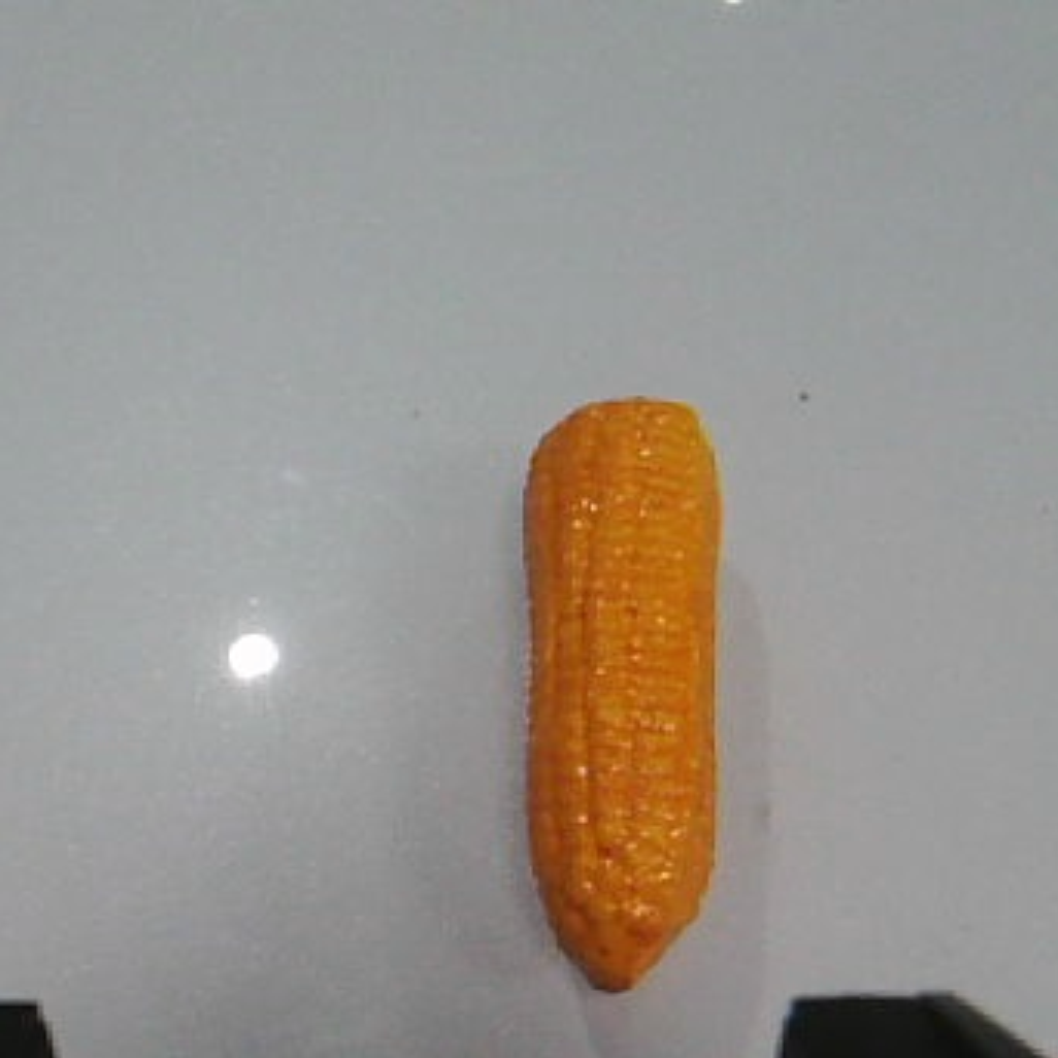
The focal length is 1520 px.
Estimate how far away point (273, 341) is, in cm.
42.1
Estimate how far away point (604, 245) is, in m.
0.423
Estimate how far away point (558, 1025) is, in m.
0.320
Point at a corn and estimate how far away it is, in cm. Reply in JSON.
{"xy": [620, 477], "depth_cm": 32.9}
